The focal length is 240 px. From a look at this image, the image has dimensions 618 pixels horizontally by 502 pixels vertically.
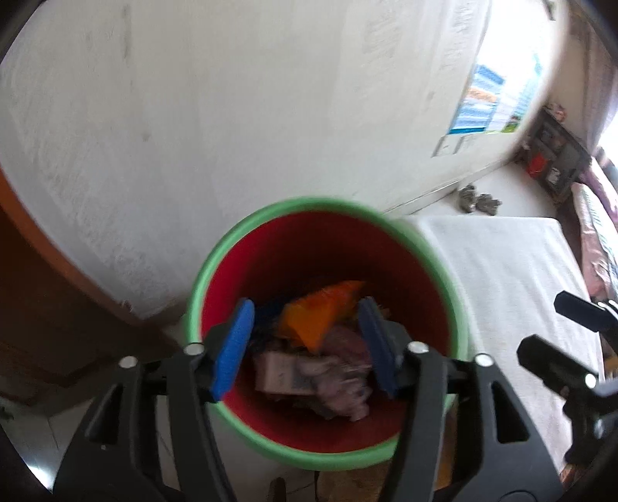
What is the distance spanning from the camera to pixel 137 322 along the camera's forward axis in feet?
1.243

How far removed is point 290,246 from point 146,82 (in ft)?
0.906

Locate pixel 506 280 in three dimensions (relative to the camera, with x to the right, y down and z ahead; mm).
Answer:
(283, 52, 247)

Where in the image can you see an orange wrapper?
(321,309)

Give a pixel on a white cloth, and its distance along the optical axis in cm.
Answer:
[502, 270], 25.6 cm

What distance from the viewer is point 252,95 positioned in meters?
0.280

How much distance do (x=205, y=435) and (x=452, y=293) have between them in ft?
0.748

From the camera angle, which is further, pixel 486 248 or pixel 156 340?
pixel 156 340

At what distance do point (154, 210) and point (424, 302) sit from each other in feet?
1.331

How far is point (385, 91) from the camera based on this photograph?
0.382 meters

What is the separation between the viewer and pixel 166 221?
363 millimetres

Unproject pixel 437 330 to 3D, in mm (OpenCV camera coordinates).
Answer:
(123, 83, 191)

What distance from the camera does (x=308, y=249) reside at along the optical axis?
0.289m

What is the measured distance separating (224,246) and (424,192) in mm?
904

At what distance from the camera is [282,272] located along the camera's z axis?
31.3 cm

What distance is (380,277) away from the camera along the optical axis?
27.4 centimetres

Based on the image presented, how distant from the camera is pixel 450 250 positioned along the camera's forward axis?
266mm

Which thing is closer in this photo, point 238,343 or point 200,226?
point 238,343

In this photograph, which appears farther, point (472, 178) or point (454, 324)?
point (472, 178)

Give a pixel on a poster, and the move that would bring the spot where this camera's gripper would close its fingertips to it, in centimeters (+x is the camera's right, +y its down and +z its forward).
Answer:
(483, 100), offset (64.4, -55.8, 44.0)
